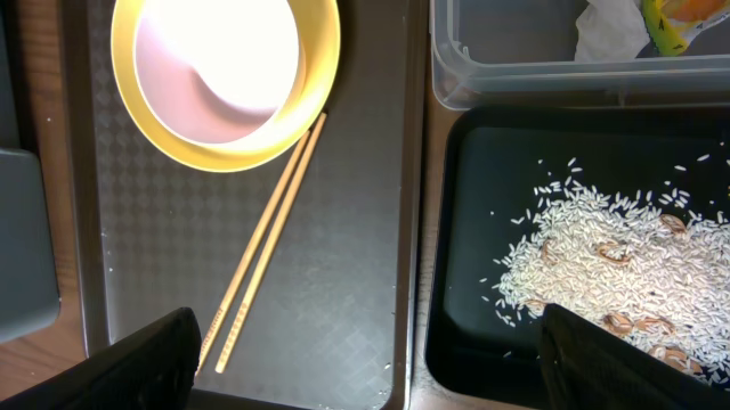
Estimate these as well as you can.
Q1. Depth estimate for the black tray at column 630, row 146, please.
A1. The camera sees the black tray at column 630, row 146 at a depth of 23.9 centimeters.

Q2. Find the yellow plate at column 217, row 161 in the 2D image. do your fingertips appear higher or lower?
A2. In the 2D image, the fingertips appear lower than the yellow plate at column 217, row 161.

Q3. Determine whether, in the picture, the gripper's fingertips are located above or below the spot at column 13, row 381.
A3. The gripper's fingertips appear above the spot at column 13, row 381 in the picture.

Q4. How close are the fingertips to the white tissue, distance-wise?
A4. From the fingertips, the distance to the white tissue comes to 22.5 centimeters.

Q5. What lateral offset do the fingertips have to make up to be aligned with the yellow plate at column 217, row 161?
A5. The lateral shift required before the jaws line up with the yellow plate at column 217, row 161 is 11.5 centimeters to the left.

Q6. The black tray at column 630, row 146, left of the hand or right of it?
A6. With respect to the fingers, the black tray at column 630, row 146 is located on the right.

